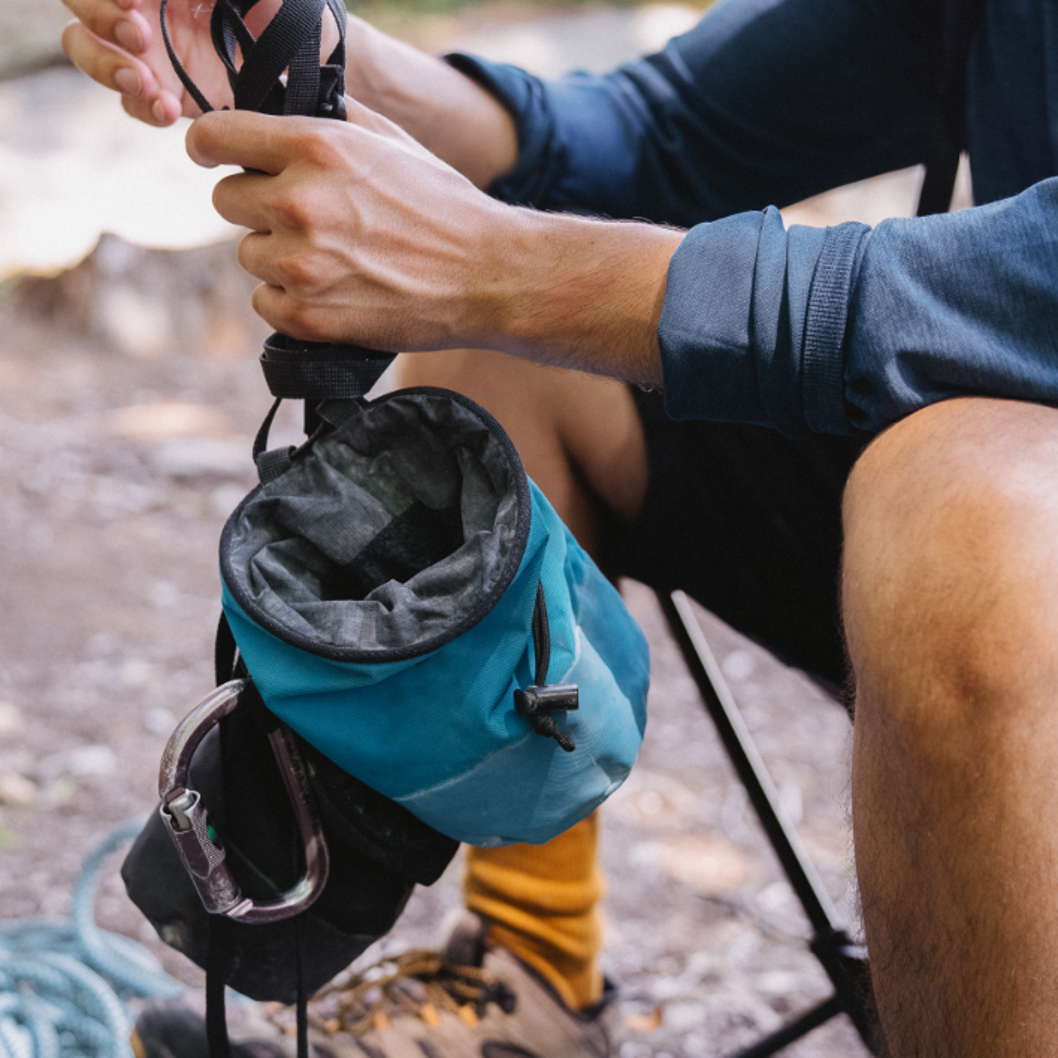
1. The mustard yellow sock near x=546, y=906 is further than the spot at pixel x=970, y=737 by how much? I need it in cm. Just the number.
30
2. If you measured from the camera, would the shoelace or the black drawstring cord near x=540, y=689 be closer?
black drawstring cord
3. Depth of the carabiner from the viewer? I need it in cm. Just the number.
83
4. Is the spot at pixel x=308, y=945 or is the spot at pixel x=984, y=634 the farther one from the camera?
spot at pixel x=308, y=945
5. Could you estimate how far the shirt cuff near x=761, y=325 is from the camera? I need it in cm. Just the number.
82
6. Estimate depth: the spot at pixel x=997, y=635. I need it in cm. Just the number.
72
